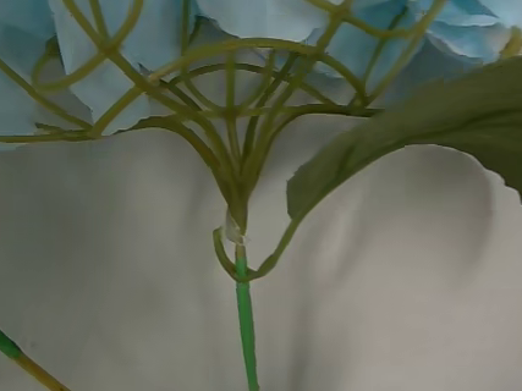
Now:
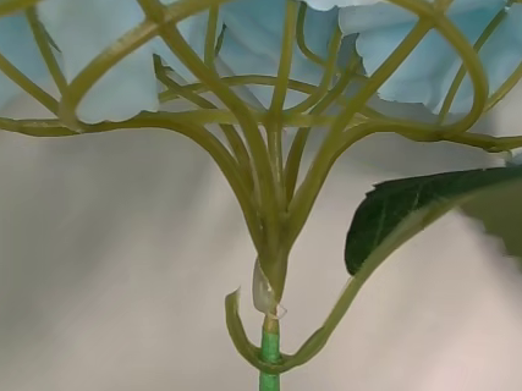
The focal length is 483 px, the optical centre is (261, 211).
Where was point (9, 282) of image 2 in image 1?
[60, 295]
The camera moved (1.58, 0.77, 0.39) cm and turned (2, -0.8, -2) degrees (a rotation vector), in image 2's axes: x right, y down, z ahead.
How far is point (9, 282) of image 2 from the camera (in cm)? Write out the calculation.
Same point in image 1: (60, 295)
Lens distortion: small
Corrected for the turn = (60, 295) rotated by (-2, 0.8, 2) degrees = (64, 305)
Disparity in x = 64 - 9 = 55 px
Pixels from centre = 64 - 261 = -197 px
Depth = (focal length * move right - pixels from centre * move ahead) / disparity = (483 * 1.58 - (-197) * 0.39) / 55 = (763.14 - (-76.83)) / 55 = 839.97 / 55 = 15.3 cm
